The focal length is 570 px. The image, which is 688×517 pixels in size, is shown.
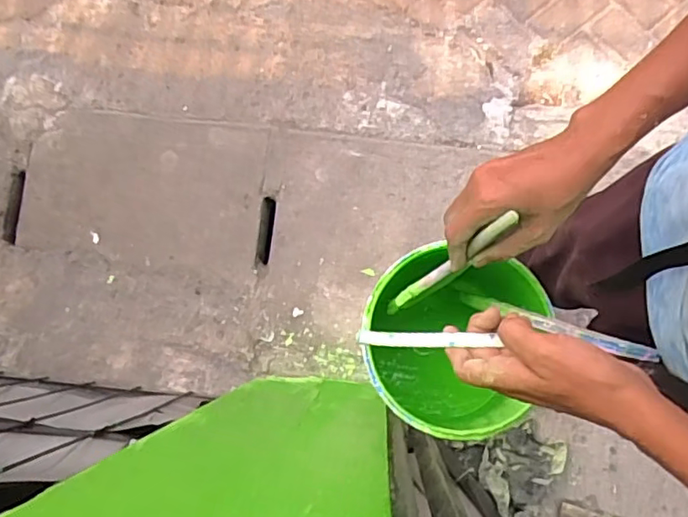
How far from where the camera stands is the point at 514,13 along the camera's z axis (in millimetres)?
1491

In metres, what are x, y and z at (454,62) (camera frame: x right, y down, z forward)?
(0.280, -0.496, 1.454)

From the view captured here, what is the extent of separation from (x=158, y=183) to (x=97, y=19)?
0.533 metres

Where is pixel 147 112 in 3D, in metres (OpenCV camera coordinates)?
(-0.479, -0.356, 1.397)

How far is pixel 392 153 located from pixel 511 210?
3.060 feet

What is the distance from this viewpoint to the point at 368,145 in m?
1.346

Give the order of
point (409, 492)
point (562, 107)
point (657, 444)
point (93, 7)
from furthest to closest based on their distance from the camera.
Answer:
point (93, 7) → point (562, 107) → point (409, 492) → point (657, 444)

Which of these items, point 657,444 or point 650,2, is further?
point 650,2

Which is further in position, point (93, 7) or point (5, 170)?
point (93, 7)

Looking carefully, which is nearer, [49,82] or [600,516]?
[600,516]

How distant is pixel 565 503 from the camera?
3.930 ft

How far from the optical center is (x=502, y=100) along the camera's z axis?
1.421 m

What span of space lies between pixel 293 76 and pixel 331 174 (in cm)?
29.0

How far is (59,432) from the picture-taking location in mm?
780

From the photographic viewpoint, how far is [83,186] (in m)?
1.387

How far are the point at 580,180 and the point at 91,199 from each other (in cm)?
124.4

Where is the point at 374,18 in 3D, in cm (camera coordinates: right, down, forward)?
(8.0, -62.3, 149.2)

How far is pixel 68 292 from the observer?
1321 millimetres

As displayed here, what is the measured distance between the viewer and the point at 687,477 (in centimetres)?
32.2

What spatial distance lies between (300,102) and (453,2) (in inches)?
19.27

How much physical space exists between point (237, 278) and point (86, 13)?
2.806 ft

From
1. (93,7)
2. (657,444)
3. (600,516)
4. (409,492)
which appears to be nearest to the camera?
(657,444)

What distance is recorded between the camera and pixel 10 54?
1.499 metres
